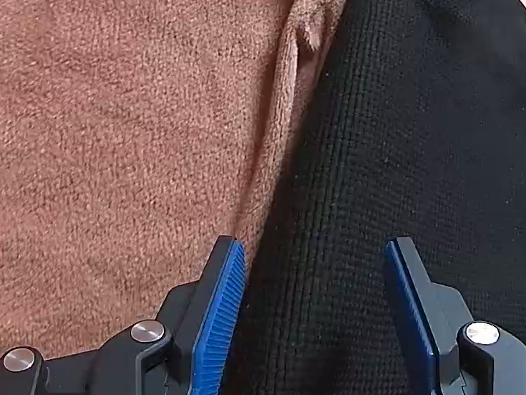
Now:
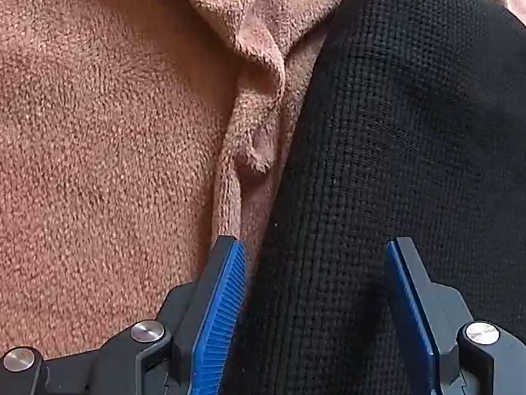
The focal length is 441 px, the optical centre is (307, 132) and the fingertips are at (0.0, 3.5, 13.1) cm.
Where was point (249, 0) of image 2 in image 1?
out of view
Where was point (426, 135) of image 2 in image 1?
[433, 65]
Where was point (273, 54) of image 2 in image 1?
out of view
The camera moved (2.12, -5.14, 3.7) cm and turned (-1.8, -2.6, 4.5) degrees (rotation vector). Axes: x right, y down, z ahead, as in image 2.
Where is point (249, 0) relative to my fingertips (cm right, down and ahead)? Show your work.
In image 1: out of view, so can't triangulate
Depth by eye ≈ 13.9 cm
Right of the camera ≈ -1.9 cm
Down from the camera ≈ -4.3 cm
From the fingertips = (right, down, depth) − fingertips = (-1.9, -4.3, 13.9) − (0.0, 3.5, 13.1) = (-1.9, -7.8, 0.8) cm
Would closing now pinch that exact spot? no
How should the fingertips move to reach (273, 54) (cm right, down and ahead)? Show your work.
In image 1: out of view, so can't triangulate
Depth by eye ≈ 14.2 cm
Right of the camera = (x − centre x) × depth ÷ focal length = (273 − 307) × 14.2 ÷ 441 = -1.1 cm
Down from the camera = (y − centre y) × depth ÷ focal length = (54 − 132) × 14.2 ÷ 441 = -2.5 cm
From the fingertips = (right, down, depth) − fingertips = (-1.1, -2.5, 14.2) − (0.0, 3.5, 13.1) = (-1.1, -6.0, 1.1) cm
Would closing now pinch that exact spot? no
